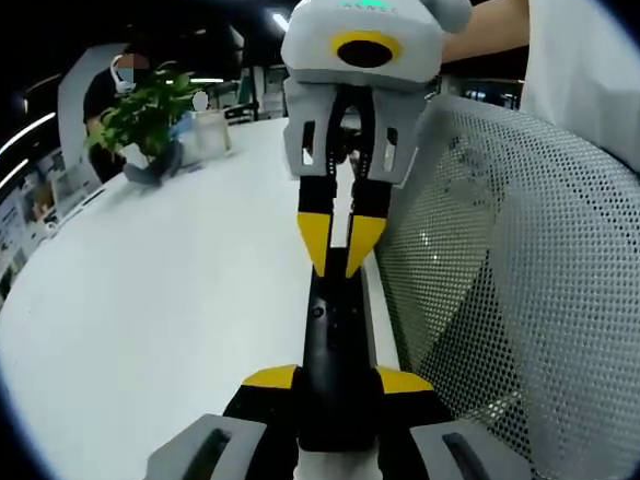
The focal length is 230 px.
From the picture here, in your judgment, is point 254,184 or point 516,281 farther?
point 254,184

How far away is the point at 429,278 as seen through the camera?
0.547 feet

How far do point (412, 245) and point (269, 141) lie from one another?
64.1 cm

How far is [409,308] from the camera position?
0.562 feet

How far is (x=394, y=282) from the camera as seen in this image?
7.63 inches

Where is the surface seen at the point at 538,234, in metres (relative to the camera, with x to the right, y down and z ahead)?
(0.131, -0.006, 0.093)

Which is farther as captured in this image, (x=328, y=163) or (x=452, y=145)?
(x=452, y=145)

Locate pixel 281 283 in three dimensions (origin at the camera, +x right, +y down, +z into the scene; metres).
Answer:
(-0.032, 0.036, 0.186)

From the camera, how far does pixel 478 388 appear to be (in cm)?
9.8

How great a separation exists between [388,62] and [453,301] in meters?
0.16

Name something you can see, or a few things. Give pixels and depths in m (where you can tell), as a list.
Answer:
- potted plant (142, 118)
- white table (164, 299): 0.174 m
- remote control (334, 348): 0.111 m

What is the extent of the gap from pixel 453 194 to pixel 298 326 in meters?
0.16

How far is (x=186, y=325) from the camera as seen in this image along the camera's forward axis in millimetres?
152

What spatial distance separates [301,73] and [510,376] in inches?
8.25

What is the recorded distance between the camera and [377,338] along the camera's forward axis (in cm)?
13.1

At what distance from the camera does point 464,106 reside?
16.1cm

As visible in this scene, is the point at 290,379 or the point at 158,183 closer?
the point at 290,379

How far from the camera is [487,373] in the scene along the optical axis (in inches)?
3.87
